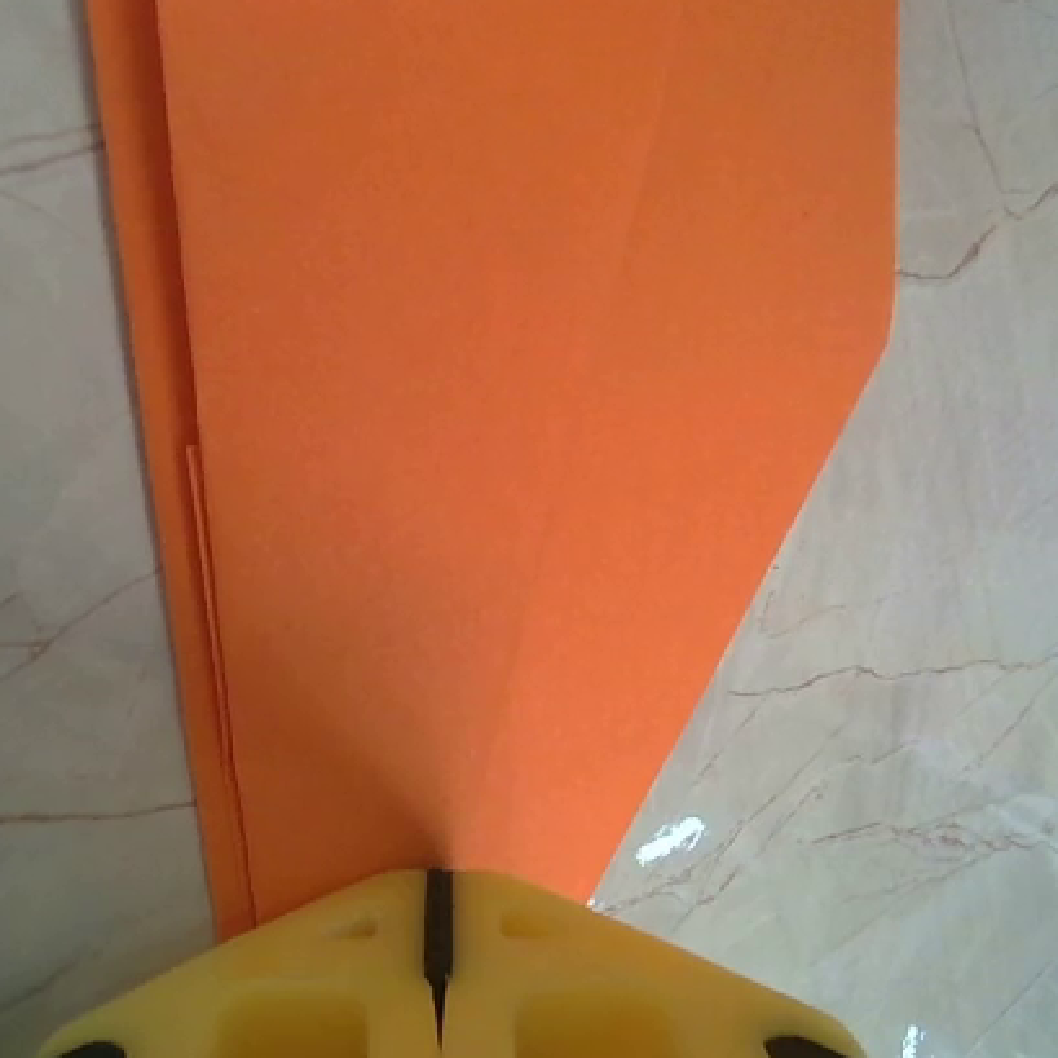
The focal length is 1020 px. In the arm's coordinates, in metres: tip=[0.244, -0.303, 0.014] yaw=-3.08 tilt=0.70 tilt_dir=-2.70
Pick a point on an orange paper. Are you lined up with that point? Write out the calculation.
Orange paper: at (523, 231)
Spot straight below the gripper: (421, 918)
Error right in the picture ≈ 0.009 m
Error up in the picture ≈ 0.062 m
Picture right, in the arm's axes = (cos(yaw), sin(yaw)) = (cos(-3.08), sin(-3.08)) = (-0.998, -0.062)
Picture up, in the arm's axes = (-sin(yaw), cos(yaw)) = (0.062, -0.998)
Move = error right × picture right + error up × picture up = 0.009 × (-0.998, -0.062) + 0.062 × (0.062, -0.998) = (-0.005, -0.062) m
Target = tip + move = (0.244, -0.303) + (-0.005, -0.062) = (0.239, -0.365) m
Distance to move = √((-0.005)² + (-0.062)²) = 0.062 m
Lined up (within 0.02 m)? 0.062 ≥ 0.02, so no
